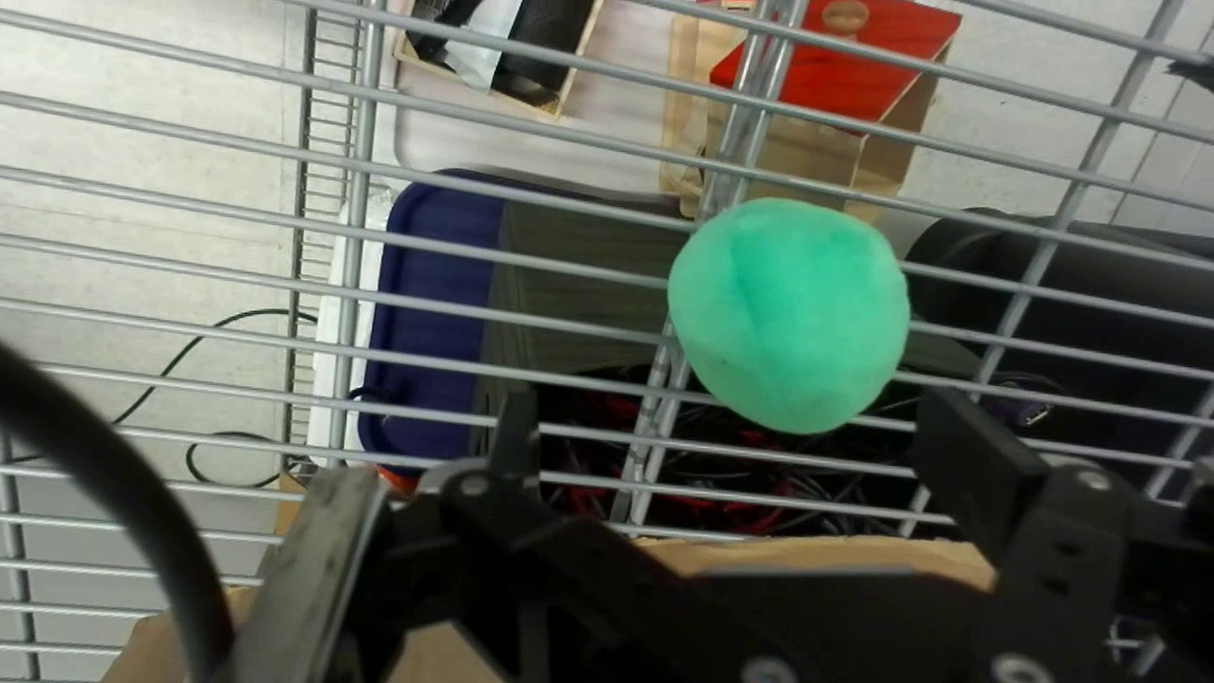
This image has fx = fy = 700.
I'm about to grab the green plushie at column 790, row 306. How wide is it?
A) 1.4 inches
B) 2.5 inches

B)

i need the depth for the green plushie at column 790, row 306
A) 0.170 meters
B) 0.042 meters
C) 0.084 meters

A)

